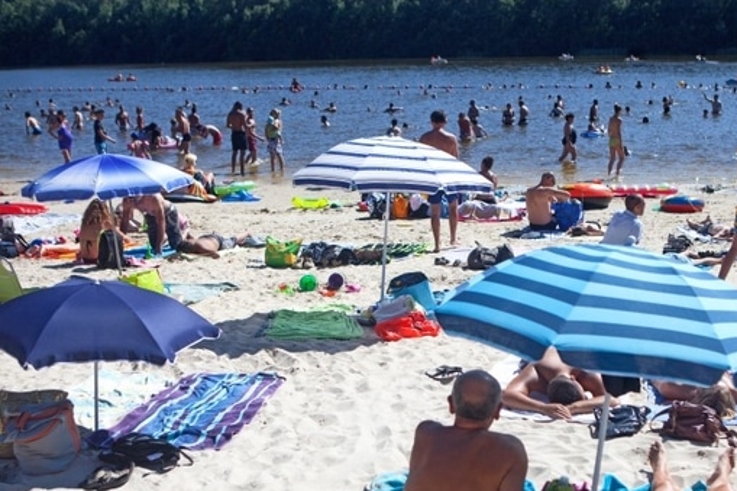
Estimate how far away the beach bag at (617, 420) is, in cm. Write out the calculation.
Endpoints: (590, 426), (647, 417)
Physical size: about 35.4 cm
Size in pixels = sqrt((647 - 590)^2 + (426 - 417)^2) = 58 px
Focal length: about 890 px
Distance from the camera = focal length * physical size / size in pixels = 890 * 35.4 / 58 = 543.2 cm
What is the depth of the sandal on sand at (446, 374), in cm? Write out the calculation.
Endpoints: (431, 379), (461, 367)
Physical size: about 23.3 cm
Size in pixels = sqrt((461 - 431)^2 + (379 - 367)^2) = 32 px
Distance from the camera = focal length * physical size / size in pixels = 890 * 23.3 / 32 = 648.0 cm
